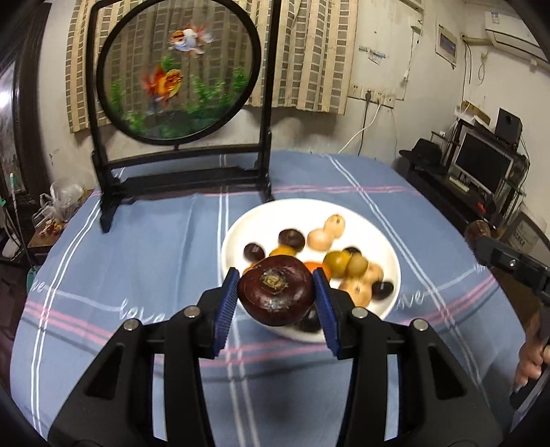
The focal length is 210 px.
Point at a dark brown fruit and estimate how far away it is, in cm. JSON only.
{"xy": [275, 292], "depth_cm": 10.4}
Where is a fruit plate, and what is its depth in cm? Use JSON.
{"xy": [260, 225], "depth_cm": 33.9}
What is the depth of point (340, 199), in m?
0.430
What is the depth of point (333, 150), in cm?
111.9
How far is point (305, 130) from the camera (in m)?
1.030
